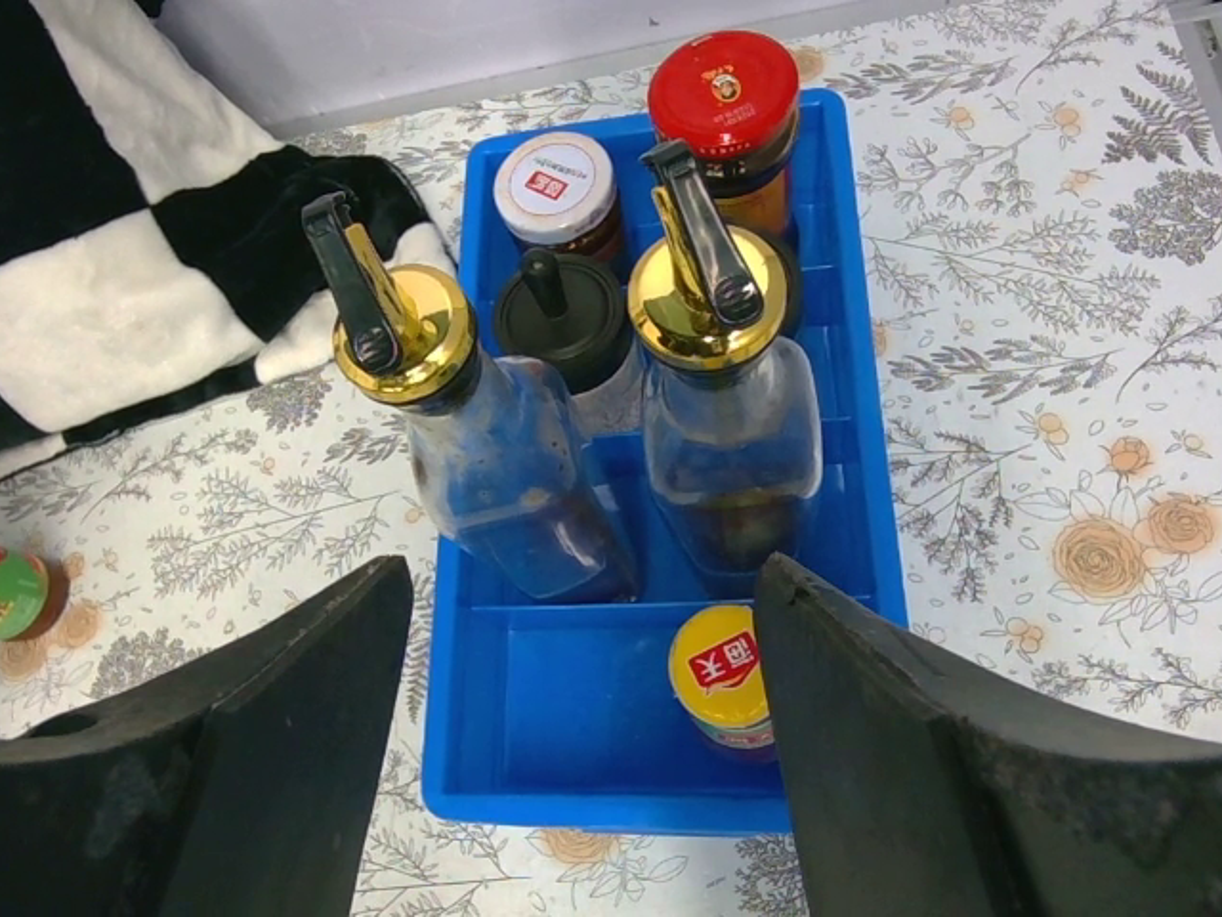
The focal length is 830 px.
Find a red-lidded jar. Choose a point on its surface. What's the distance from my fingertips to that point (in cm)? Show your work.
Where the fingertips would meet: pixel (578, 570), depth ~ 14.9 cm
Red-lidded jar: pixel (724, 90), depth ~ 35.8 cm
Forward = object depth - fingertip depth = 35.8 - 14.9 = 20.9 cm
Right of the fingertips ~ 6.2 cm
Down from the fingertips ~ -18.2 cm
Straight-line distance = sqrt(forward**2 + right**2 + down**2) = sqrt(20.9**2 + 6.2**2 + (-18.2)**2) = 28.4 cm
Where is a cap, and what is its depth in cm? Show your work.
Location: (560, 306)
Edges: (510, 281), (628, 352)
Apparent size = sqrt((628 - 510)**2 + (352 - 281)**2) = 138 px
Actual size ~ 6.4 cm
Depth = focal length * actual size / apparent size = 830 * 6.4 / 138 = 38.5 cm
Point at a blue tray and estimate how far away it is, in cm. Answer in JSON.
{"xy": [566, 744], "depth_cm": 40.9}
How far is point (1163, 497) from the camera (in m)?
0.393
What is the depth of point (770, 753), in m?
0.302
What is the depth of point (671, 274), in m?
0.183
